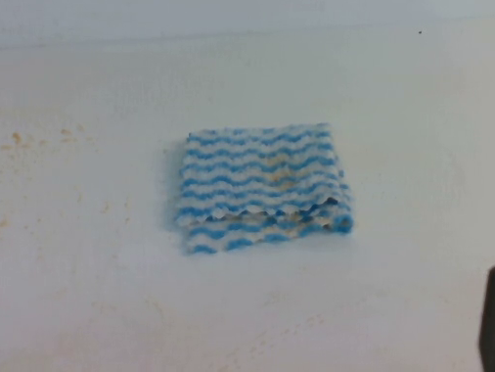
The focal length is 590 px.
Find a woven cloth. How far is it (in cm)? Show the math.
Pixel: (258, 185)
Edges: (182, 193), (344, 180)
Apparent span = √((344 - 182)² + (193 - 180)²) = 163 px
Real span ≈ 10.9 cm
Distance = focal length · real span / apparent span = 590 · 10.9 / 163 = 39.5 cm
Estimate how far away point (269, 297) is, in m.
0.335
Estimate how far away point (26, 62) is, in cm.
54.3
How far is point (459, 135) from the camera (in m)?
0.469
